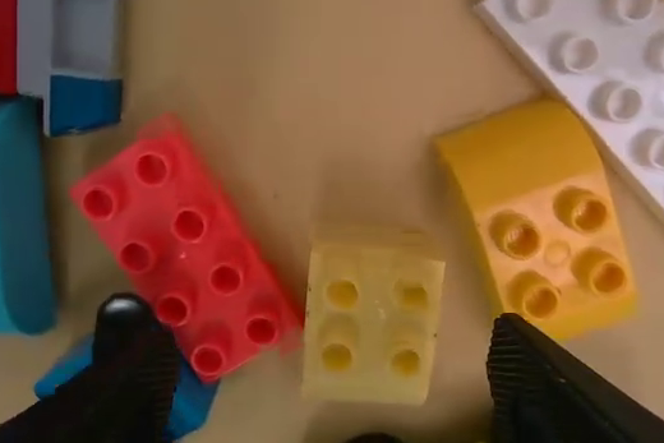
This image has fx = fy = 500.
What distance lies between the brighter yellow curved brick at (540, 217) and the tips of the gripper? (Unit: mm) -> 59
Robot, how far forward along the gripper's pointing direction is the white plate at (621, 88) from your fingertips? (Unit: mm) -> 46
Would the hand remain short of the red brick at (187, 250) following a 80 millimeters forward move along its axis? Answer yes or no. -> No
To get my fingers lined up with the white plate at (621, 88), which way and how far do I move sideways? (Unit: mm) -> right by 70
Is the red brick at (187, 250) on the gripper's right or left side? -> left
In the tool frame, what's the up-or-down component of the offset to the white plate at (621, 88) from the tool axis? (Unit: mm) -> up by 36
